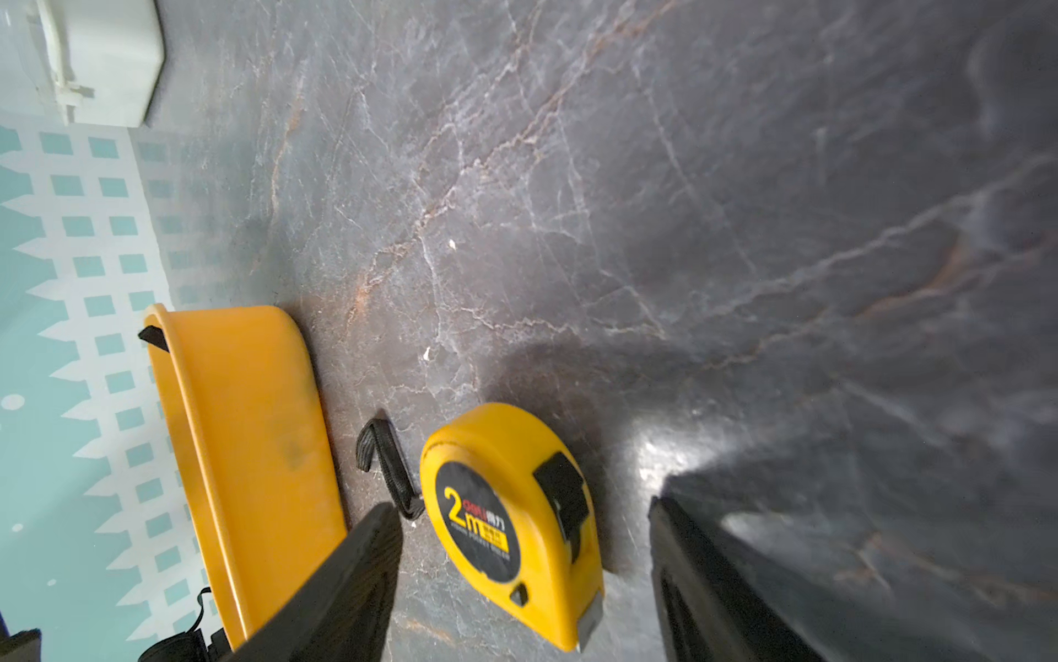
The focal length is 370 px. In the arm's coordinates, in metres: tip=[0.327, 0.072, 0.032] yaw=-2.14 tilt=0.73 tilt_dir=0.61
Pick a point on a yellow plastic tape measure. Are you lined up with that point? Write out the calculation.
Yellow plastic tape measure: at (505, 488)
Spot straight below the gripper: (523, 531)
Gap right in the picture ≈ -0.005 m
Gap up in the picture ≈ 0.010 m
Picture right, in the arm's axes = (cos(yaw), sin(yaw)) = (cos(-2.14), sin(-2.14)) = (-0.539, -0.842)
Picture up, in the arm's axes = (-sin(yaw), cos(yaw)) = (0.842, -0.539)
Move = gap right × picture right + gap up × picture up = -0.005 × (-0.539, -0.842) + 0.010 × (0.842, -0.539) = (0.011, -0.001) m
Target = tip + move = (0.327, 0.072) + (0.011, -0.001) = (0.338, 0.071) m
Distance to move = √(0.011² + (-0.001)²) = 0.011 m
Lined up (within 0.02 m)? 0.011 < 0.02, so yes
